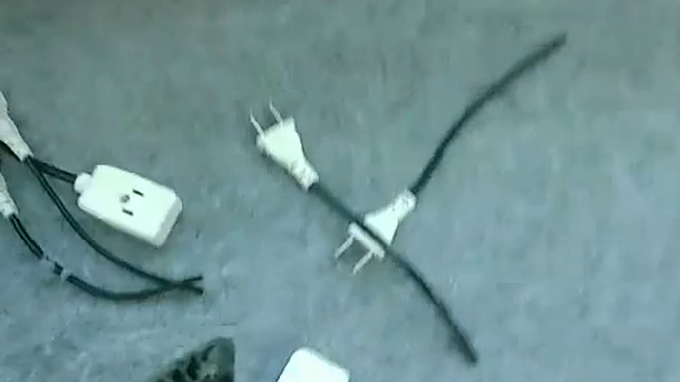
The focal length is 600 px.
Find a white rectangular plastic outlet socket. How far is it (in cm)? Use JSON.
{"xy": [122, 199], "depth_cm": 32.1}
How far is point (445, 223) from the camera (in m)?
0.314
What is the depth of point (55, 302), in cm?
32.8
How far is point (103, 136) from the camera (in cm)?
34.4
